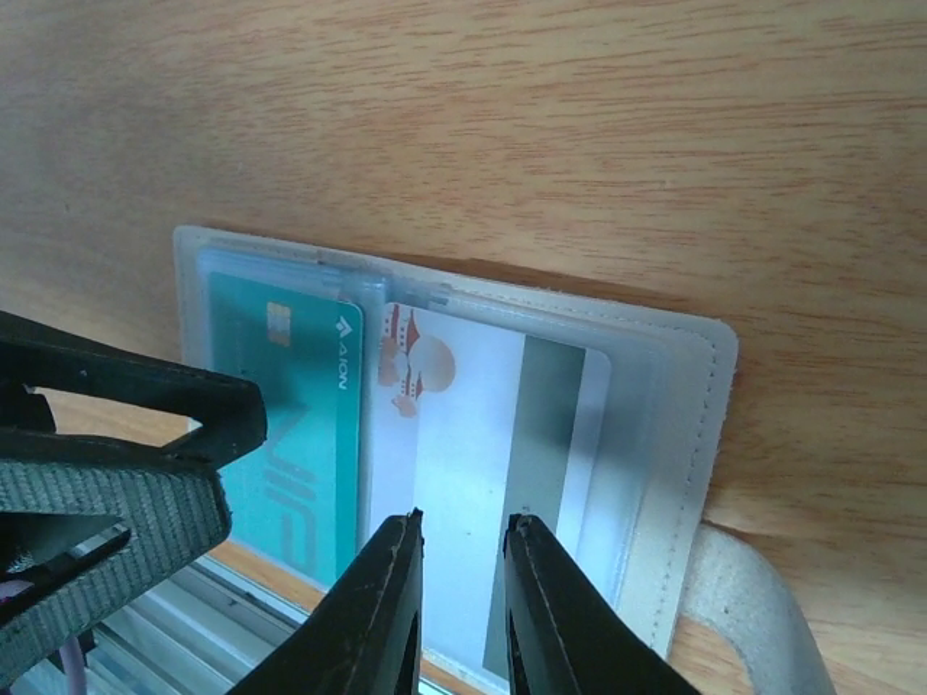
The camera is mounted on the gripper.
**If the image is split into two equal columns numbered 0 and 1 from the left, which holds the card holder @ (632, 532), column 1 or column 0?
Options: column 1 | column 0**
column 1

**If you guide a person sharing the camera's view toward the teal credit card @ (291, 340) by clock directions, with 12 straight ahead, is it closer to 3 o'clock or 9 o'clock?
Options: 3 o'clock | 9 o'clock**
9 o'clock

